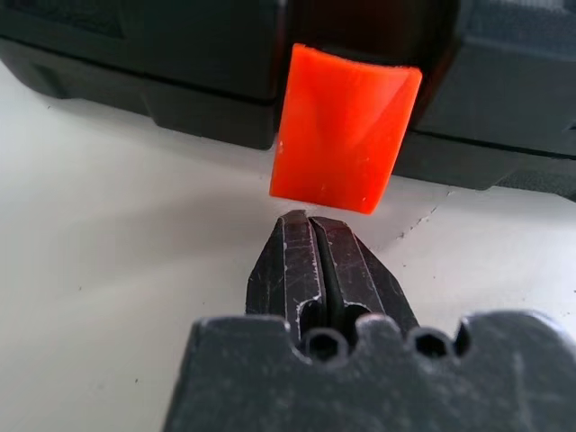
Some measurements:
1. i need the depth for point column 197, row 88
The camera is 9.6 centimeters from point column 197, row 88.
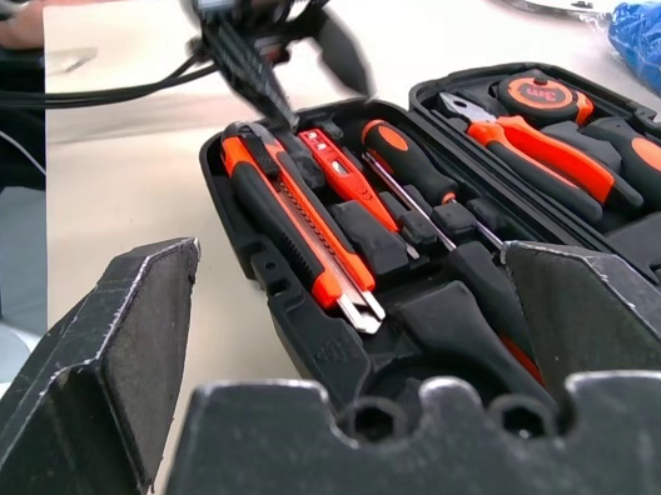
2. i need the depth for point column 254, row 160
The camera is 27.3 centimeters from point column 254, row 160.
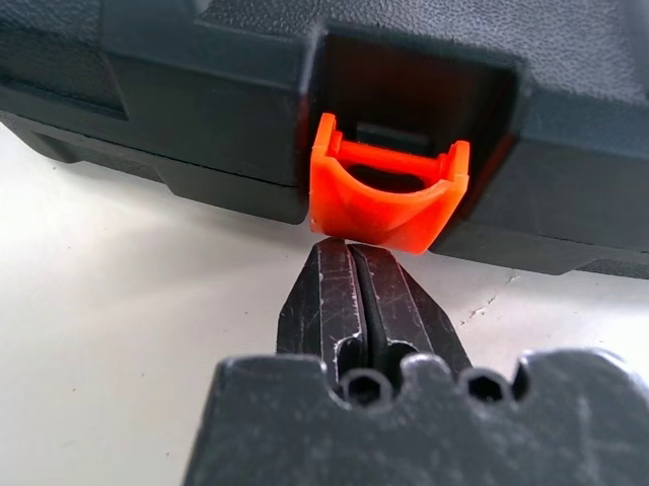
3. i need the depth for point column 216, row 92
The camera is 6.6 centimeters from point column 216, row 92.
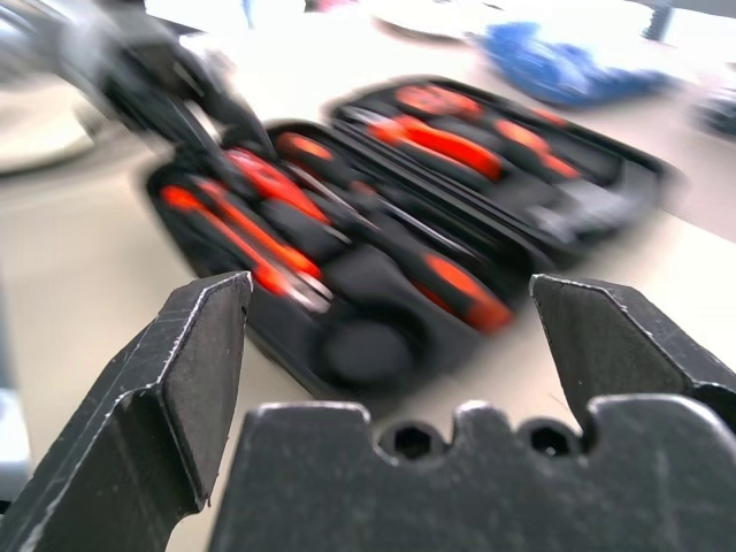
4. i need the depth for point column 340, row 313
The camera is 22.4 centimeters from point column 340, row 313.
